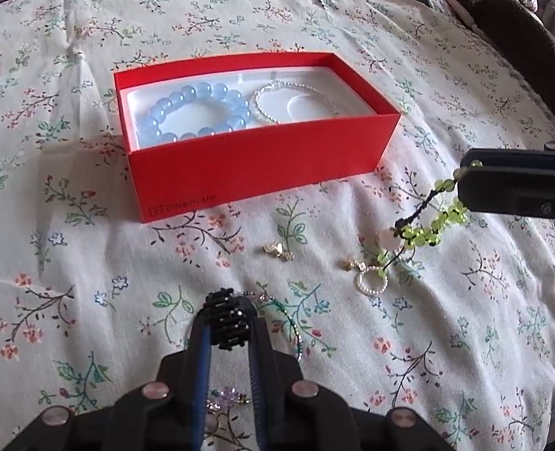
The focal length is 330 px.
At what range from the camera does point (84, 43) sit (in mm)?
272

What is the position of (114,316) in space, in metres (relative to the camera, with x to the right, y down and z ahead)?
(-0.085, 0.048, 0.151)

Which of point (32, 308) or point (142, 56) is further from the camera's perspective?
point (142, 56)

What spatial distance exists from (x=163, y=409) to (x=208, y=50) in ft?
1.084

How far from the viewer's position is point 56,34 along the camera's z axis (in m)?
0.266

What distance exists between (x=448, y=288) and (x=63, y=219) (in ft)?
0.845

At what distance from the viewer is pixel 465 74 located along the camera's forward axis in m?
0.414

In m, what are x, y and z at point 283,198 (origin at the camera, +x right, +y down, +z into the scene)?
(0.004, -0.018, 0.216)

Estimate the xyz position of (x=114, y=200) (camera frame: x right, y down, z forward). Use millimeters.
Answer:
(-105, -18, 191)

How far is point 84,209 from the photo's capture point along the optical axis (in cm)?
17.9

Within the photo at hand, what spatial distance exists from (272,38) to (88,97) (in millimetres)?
215

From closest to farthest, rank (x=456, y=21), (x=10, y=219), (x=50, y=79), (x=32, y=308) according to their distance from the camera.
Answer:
(x=32, y=308), (x=10, y=219), (x=50, y=79), (x=456, y=21)

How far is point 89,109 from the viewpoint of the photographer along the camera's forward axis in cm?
22.9

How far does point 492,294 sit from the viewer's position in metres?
0.203

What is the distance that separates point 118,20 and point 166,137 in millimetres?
259

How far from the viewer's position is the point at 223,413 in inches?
5.40

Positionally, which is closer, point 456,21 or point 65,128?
point 65,128

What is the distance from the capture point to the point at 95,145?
0.685 feet

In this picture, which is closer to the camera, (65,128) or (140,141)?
(140,141)

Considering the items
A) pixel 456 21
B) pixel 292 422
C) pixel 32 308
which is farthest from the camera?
pixel 456 21

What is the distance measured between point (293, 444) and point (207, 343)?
4.7 centimetres

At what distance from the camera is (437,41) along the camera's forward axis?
0.446 meters

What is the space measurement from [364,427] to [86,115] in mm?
277
